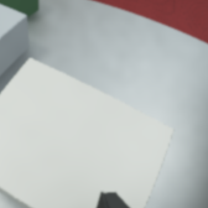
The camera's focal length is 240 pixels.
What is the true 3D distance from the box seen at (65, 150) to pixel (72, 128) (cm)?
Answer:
Around 1.8 centimeters, point to point.
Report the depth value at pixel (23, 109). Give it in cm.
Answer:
Looks like 17.3 centimeters.
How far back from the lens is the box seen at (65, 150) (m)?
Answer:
0.165 meters or so.
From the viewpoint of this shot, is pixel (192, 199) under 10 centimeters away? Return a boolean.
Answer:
False
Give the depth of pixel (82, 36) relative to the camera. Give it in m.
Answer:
Pixel (82, 36) sits about 0.319 meters away.
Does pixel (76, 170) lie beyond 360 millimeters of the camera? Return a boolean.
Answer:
False
